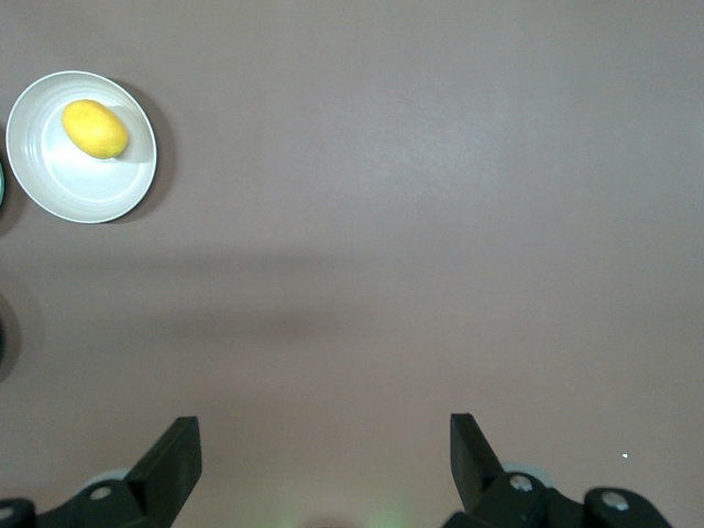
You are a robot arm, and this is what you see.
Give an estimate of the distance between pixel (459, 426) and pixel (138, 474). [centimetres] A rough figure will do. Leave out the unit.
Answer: 10
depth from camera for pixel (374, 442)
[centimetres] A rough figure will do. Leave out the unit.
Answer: 67
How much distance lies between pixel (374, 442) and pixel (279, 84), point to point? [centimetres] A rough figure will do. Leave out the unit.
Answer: 55
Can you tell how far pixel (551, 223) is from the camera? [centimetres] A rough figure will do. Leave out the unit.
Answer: 61
